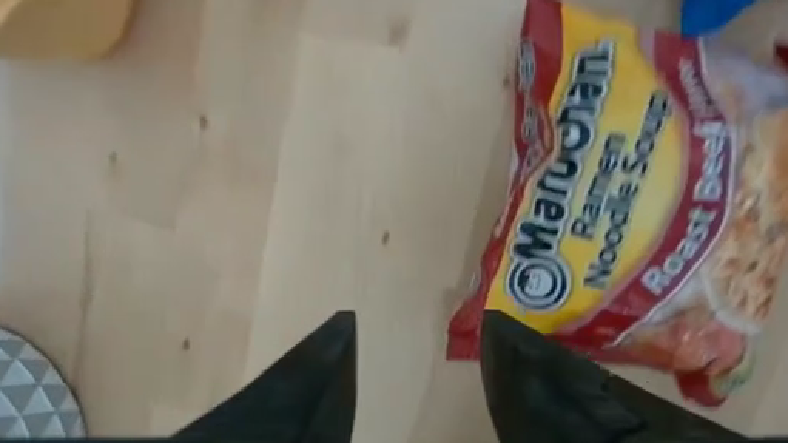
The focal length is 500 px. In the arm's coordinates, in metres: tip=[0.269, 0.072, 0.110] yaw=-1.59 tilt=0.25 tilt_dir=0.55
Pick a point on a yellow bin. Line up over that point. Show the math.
Yellow bin: at (13, 10)
Where the gripper would land: (440, 251)
Error right in the picture ≈ -0.141 m
Error up in the picture ≈ 0.089 m
Picture right, in the arm's axes = (cos(yaw), sin(yaw)) = (cos(-1.59), sin(-1.59)) = (-0.019, -1.000)
Picture up, in the arm's axes = (-sin(yaw), cos(yaw)) = (1.000, -0.019)
Move = error right × picture right + error up × picture up = -0.141 × (-0.019, -1.000) + 0.089 × (1.000, -0.019) = (0.092, 0.139) m
Goal = tip + move = (0.269, 0.072) + (0.092, 0.139) = (0.361, 0.211) m
Length of the move = √(0.092² + 0.139²) = 0.167 m
Lined up to begin with (within 0.02 m)? 0.167 ≥ 0.02, so no
